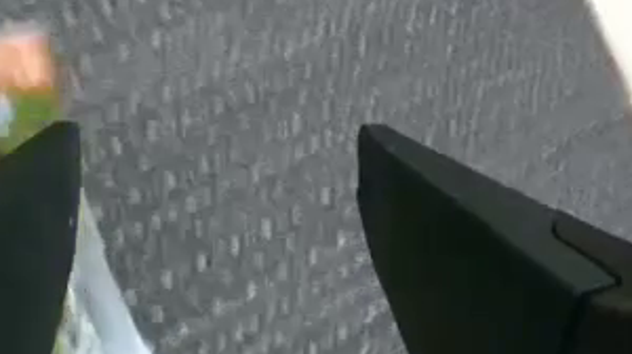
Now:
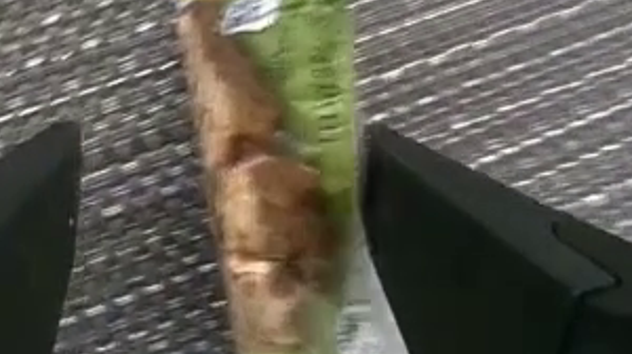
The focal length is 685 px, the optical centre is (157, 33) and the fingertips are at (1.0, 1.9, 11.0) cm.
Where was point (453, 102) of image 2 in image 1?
[131, 180]
